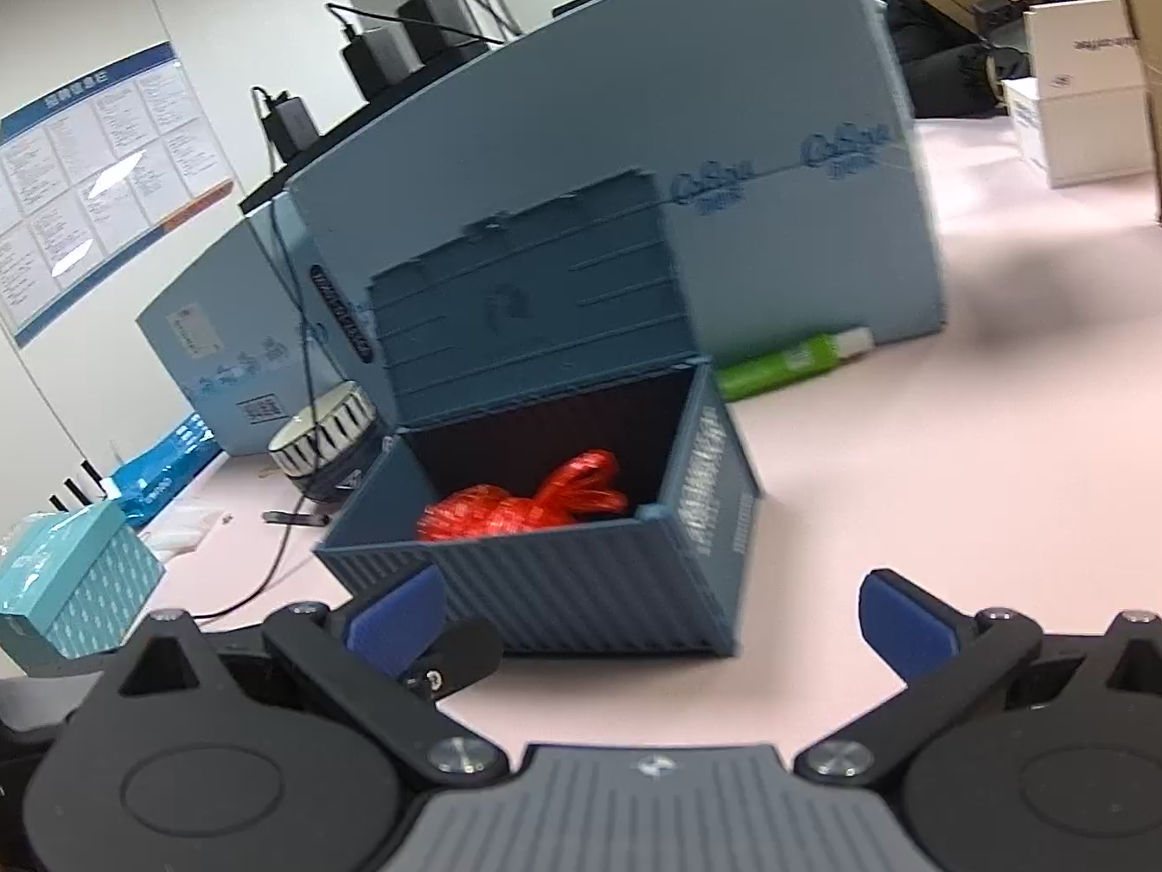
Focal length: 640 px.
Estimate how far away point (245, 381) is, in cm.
70.0
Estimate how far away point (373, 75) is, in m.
0.511
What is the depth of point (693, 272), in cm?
42.9
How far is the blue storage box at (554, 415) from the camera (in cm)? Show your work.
Actual size: about 24.7 cm
Endpoints: (517, 652), (590, 186)
Size in pixels = sqrt((590 - 517)^2 + (652 - 186)^2) = 472 px
Distance from the camera = focal length * actual size / size in pixels = 640 * 24.7 / 472 = 33.5 cm
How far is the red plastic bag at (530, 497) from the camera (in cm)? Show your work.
Actual size: about 11.0 cm
Endpoints: (419, 522), (612, 480)
Size in pixels = sqrt((612 - 419)^2 + (522 - 480)^2) = 198 px
Distance from the camera = focal length * actual size / size in pixels = 640 * 11.0 / 198 = 35.6 cm
